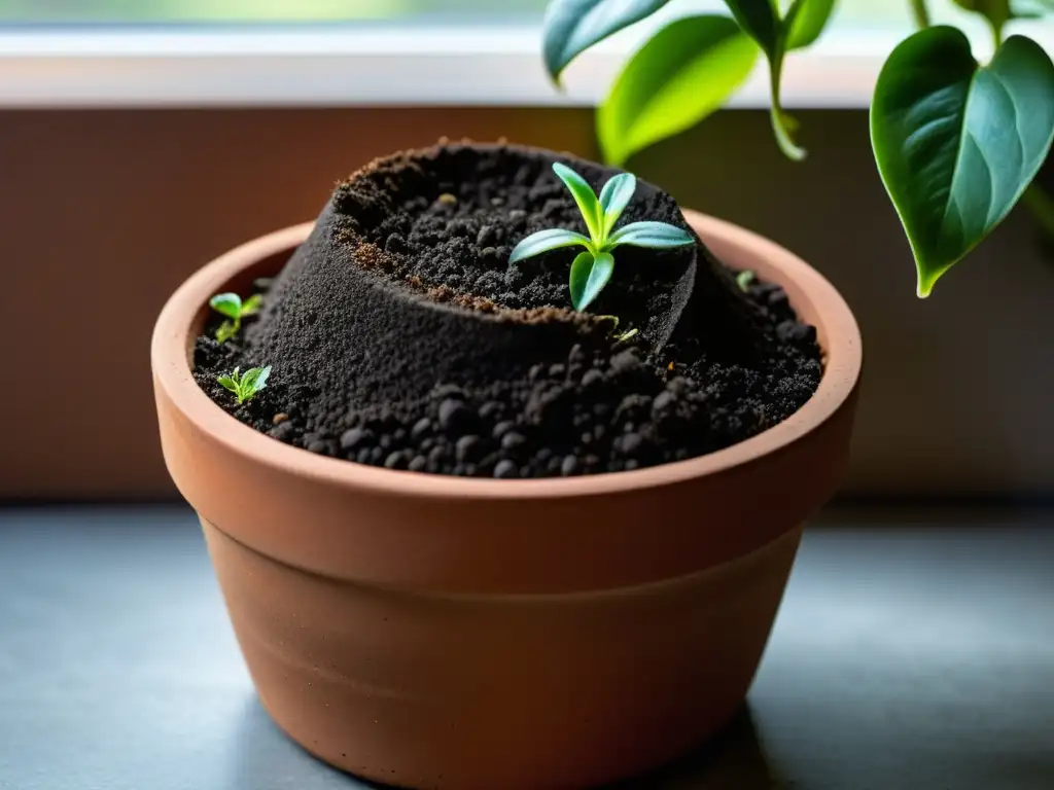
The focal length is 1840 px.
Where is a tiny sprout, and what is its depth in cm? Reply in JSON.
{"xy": [600, 234], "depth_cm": 36.4}
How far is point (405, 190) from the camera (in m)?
0.398
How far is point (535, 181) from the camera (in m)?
0.405
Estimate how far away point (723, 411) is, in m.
0.351
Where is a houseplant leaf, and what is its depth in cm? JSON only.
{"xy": [672, 82], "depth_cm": 42.5}
